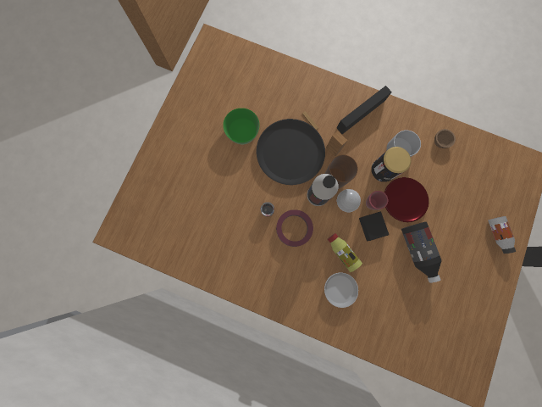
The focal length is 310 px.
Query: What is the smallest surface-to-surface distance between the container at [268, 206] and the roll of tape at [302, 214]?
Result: 2.2 cm
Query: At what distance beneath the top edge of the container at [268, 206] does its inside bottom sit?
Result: 3.2 cm
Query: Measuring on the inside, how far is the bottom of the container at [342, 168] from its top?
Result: 11.1 cm
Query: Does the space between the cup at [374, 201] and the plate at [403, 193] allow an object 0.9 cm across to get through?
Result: yep
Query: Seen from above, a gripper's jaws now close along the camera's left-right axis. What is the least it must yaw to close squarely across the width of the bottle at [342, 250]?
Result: 41°
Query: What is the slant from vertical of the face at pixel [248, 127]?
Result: 90°
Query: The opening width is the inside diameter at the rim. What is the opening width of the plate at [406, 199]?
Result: 13.0 cm
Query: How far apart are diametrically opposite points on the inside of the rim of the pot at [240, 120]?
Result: 10.5 cm
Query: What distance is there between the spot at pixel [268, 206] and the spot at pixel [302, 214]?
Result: 10.6 cm
